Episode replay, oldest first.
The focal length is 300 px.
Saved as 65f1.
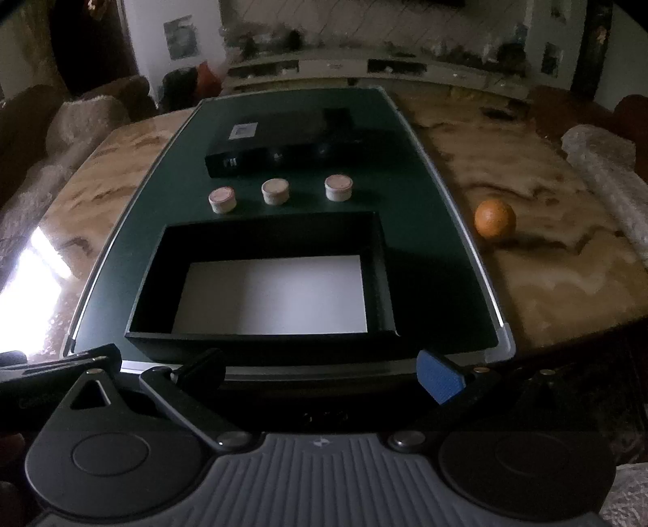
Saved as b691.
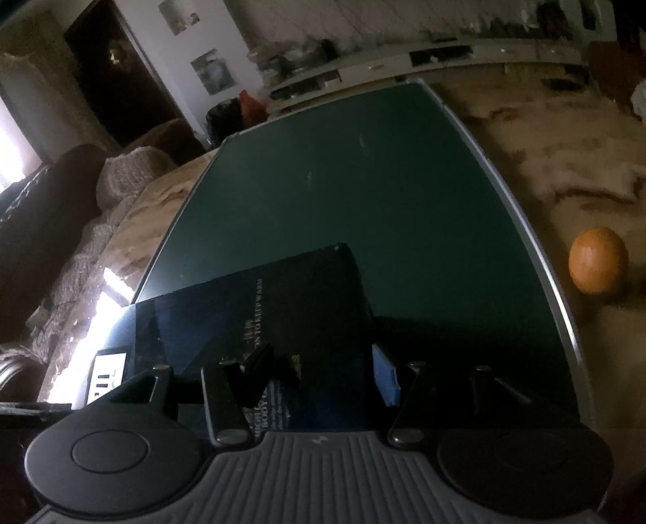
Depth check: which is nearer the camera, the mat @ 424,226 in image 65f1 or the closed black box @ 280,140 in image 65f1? mat
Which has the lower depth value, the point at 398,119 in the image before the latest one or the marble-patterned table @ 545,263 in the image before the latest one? marble-patterned table @ 545,263 in the image before the latest one
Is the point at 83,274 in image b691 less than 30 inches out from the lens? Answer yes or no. no
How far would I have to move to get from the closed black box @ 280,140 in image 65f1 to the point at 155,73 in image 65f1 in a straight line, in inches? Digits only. 86.7
